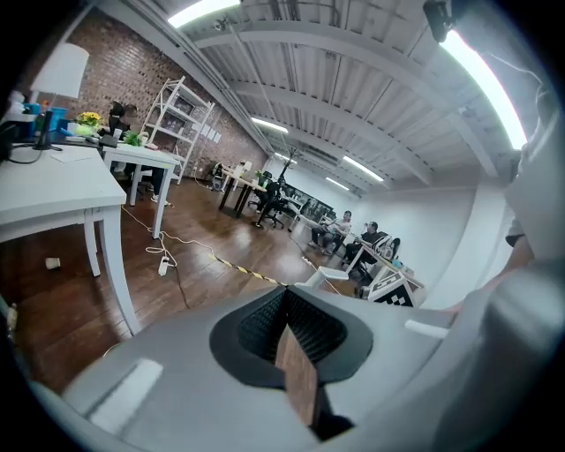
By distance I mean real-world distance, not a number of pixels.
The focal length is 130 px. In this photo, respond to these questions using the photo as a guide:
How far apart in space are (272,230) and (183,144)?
313.7cm

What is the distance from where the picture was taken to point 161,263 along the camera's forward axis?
2.648ft

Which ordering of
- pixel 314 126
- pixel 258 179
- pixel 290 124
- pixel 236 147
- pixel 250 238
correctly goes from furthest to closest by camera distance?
pixel 236 147 > pixel 290 124 > pixel 314 126 > pixel 258 179 > pixel 250 238

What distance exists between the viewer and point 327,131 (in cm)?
330.4

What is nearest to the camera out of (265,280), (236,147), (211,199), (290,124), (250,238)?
(265,280)

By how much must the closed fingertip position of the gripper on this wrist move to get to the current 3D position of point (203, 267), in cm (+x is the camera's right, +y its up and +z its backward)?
(-73.3, -36.6, -96.9)

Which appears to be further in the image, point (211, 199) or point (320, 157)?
point (320, 157)

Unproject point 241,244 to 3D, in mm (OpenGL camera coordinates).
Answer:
(-586, -323, -1820)

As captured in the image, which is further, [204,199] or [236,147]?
[236,147]

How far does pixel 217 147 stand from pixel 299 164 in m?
3.055

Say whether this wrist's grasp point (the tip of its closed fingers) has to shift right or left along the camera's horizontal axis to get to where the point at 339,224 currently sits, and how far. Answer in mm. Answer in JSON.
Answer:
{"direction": "right", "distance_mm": 1419}

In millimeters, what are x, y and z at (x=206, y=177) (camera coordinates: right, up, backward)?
(-2566, 1481, -3982)

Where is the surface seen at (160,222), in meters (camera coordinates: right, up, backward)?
(-1.130, -0.008, -0.973)

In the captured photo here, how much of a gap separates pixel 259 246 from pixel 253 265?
53.3 cm

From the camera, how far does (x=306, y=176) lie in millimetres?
5056

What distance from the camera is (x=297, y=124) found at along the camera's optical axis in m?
3.661

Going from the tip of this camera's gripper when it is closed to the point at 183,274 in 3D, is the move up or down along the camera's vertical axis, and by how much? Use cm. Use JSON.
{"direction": "down", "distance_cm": 37.7}

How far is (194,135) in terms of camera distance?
272.3 centimetres

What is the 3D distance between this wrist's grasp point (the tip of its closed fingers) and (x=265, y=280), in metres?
1.397

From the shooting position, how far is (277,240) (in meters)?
2.616

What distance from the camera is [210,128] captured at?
3098 mm

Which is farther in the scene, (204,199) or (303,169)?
(303,169)

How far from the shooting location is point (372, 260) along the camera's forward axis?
2.779m

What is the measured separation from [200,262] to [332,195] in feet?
16.367

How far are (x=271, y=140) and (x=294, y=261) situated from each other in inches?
188.69

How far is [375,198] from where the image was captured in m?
4.493

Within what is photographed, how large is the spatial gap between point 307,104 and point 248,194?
7.589ft
